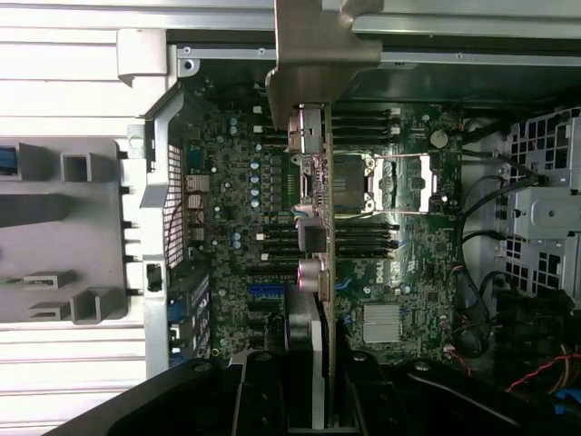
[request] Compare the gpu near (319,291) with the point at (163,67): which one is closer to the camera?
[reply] Closer: the gpu near (319,291)
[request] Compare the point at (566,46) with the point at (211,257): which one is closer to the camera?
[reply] Closer: the point at (566,46)
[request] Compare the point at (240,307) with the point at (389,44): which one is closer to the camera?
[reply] Closer: the point at (389,44)
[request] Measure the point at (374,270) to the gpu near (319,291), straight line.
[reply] About 0.291 m apart.
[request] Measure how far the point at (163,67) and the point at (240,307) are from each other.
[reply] Roughly 0.263 m.
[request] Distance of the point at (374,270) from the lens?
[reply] It's 0.408 m away.
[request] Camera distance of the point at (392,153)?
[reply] The point at (392,153) sits about 0.395 m away.
